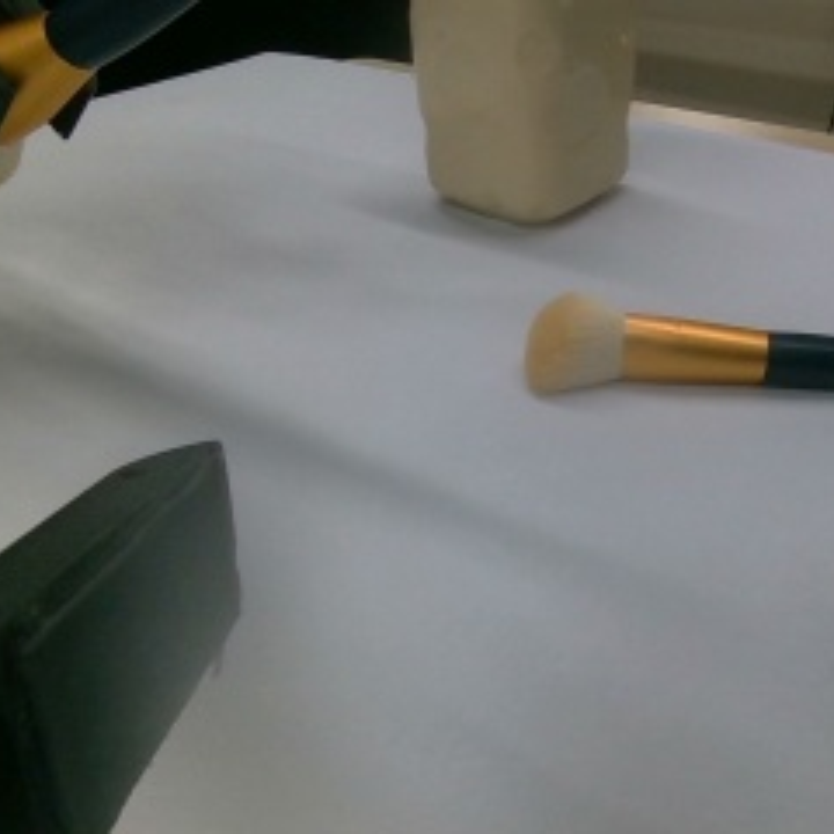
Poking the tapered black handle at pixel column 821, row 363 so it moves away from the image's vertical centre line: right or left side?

Left

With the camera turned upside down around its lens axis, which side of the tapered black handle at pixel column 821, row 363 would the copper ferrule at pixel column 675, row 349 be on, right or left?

Right

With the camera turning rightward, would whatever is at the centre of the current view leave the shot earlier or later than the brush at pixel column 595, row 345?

Earlier

